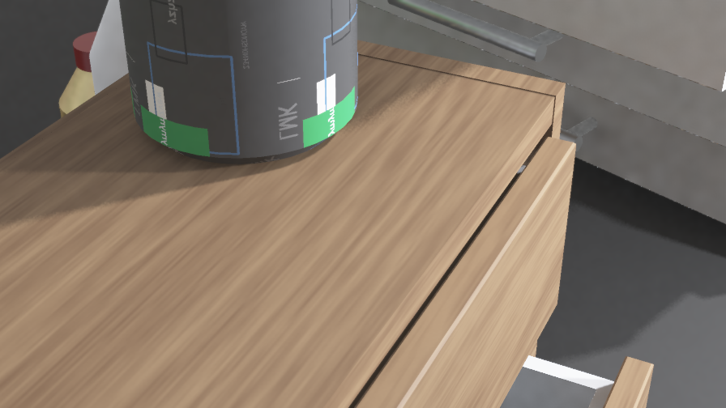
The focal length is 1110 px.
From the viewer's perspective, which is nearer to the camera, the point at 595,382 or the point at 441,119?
the point at 441,119

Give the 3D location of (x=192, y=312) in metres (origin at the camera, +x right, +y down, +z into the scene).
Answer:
(-0.049, 0.031, 0.316)

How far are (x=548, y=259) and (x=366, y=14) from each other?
45.0cm

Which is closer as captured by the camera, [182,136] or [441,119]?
[182,136]

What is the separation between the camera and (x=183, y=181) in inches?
14.78

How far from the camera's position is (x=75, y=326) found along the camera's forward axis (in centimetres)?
31.1

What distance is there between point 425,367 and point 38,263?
0.399ft

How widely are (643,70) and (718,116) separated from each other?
0.050 metres

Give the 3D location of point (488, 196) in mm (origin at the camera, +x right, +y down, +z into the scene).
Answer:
(43, -3, 377)

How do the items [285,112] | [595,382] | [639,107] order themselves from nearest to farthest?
1. [285,112]
2. [595,382]
3. [639,107]

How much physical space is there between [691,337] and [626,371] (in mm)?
178

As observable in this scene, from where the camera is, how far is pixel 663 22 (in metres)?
0.490

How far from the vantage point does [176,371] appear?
0.970 ft

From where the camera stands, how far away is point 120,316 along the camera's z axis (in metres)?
0.315

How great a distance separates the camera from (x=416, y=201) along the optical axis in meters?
0.365

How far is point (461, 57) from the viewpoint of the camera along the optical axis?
0.789 metres

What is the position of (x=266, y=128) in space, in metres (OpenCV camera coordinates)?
(-0.032, -0.025, 0.372)

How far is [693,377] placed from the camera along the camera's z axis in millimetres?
590

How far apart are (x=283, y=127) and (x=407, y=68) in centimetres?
9.1

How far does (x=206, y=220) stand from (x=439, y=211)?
75 millimetres

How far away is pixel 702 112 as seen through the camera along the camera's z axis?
0.603 meters

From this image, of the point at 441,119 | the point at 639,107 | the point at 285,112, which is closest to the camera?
the point at 285,112
